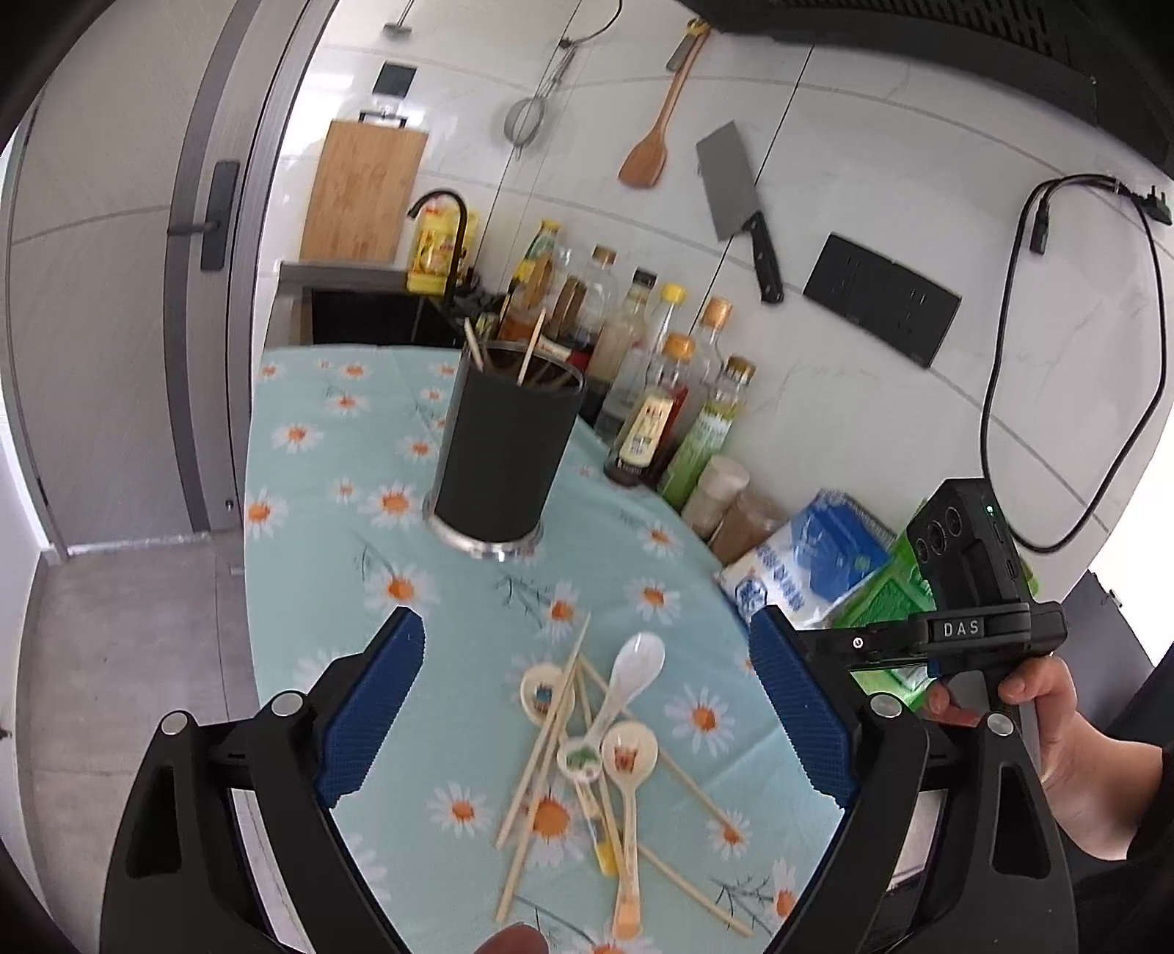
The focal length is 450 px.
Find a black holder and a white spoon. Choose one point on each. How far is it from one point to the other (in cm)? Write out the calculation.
Black holder: at (507, 448), depth ≈ 34.2 cm
White spoon: at (634, 664), depth ≈ 33.3 cm
Gap across the image ≈ 19.4 cm
Depth gap = 34.2 − 33.3 = 0.9 cm
Distance = √(gap across the image² + depth gap²) = √(19.4² + 0.9²) = 19.4 cm
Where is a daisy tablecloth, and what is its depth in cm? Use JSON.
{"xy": [316, 514], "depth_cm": 35.3}
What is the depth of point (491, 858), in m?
0.19
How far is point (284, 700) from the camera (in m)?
0.07
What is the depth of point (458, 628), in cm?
32.2
